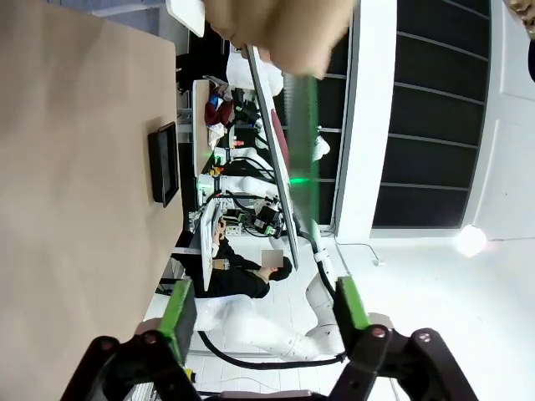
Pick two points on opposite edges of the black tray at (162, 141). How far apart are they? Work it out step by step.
Actual span ≈ 18.2 cm
Edges: (161, 127), (167, 204)
Span in pixels = sqrt((167 - 161)^2 + (204 - 127)^2) = 77 px
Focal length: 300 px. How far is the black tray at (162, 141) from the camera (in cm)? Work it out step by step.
Distance = focal length * actual span / span in pixels = 300 * 18.2 / 77 = 70.9 cm
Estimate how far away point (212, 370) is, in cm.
275.1
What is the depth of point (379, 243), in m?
5.299
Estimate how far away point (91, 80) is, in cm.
35.5
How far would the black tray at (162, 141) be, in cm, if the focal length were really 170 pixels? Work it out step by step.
Distance = focal length * actual span / span in pixels = 170 * 18.2 / 77 = 40.2 cm
